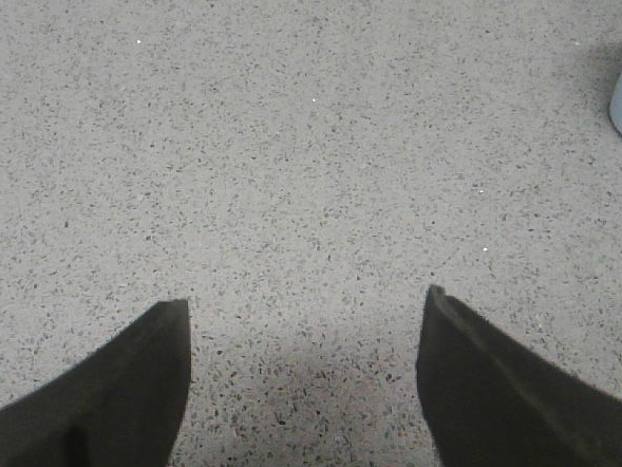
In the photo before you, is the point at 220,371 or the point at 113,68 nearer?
the point at 220,371

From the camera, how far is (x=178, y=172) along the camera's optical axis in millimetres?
315

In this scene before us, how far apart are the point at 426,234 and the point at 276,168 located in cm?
9.8

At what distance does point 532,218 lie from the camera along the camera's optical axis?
0.305 meters

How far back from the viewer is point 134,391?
8.8cm

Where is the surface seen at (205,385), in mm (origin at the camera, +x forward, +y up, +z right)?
(259, -74, -52)

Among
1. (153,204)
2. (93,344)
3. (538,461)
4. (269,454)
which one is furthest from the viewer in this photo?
(153,204)

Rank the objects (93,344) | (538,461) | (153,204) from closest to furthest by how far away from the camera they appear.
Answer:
1. (538,461)
2. (93,344)
3. (153,204)

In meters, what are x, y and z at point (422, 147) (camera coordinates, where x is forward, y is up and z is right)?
(0.327, 0.055, 0.071)

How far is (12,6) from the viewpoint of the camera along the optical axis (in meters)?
0.380

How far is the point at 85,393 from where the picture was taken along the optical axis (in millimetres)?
78

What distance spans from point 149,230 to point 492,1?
0.996ft

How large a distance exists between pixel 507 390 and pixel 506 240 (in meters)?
0.231

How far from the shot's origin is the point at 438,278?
0.939 ft

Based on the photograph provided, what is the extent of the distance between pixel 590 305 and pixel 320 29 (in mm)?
253

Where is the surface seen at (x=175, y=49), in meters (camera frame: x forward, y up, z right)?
(0.363, 0.131, -0.096)

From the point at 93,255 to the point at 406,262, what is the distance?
0.174 metres

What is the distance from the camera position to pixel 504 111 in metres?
0.341

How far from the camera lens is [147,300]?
27.8cm

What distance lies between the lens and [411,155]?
1.063 feet

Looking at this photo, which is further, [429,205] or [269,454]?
[429,205]

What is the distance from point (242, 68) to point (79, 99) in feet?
0.361

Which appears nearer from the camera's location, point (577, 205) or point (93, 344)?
point (93, 344)
